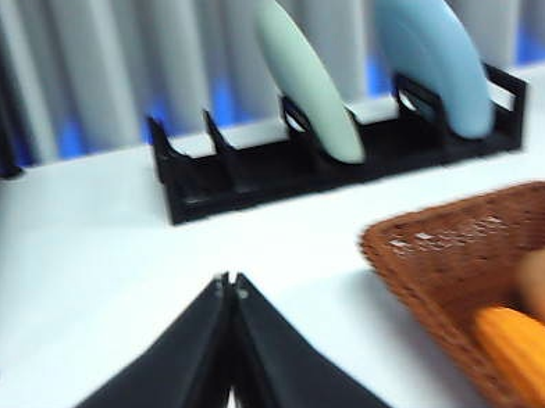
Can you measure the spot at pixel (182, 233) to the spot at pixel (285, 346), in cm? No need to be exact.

53cm

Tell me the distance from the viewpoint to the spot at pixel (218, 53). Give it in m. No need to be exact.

0.84m

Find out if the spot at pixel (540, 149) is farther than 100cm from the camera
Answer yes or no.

no

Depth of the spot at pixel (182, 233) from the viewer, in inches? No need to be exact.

25in

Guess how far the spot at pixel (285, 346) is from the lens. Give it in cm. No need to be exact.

10cm

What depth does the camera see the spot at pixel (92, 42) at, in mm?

753mm

